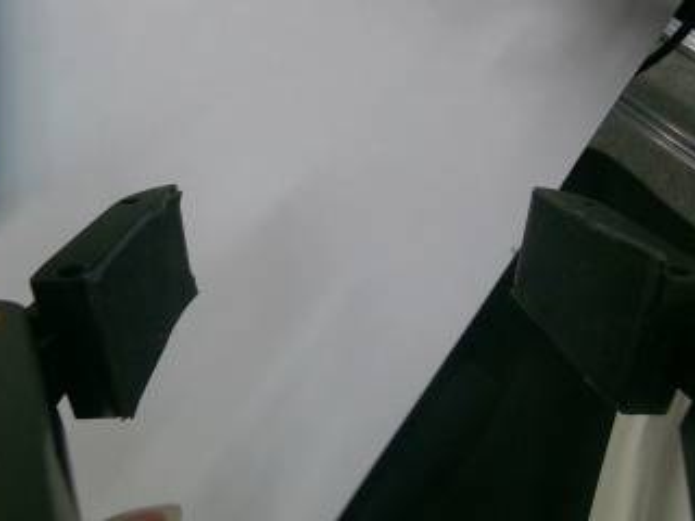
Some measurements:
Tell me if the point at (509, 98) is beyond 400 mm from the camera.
No
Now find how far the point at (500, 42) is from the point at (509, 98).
About 48 mm
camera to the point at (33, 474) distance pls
About 46 mm
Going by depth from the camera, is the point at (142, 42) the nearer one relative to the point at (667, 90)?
Yes
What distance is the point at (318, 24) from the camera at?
About 282 mm
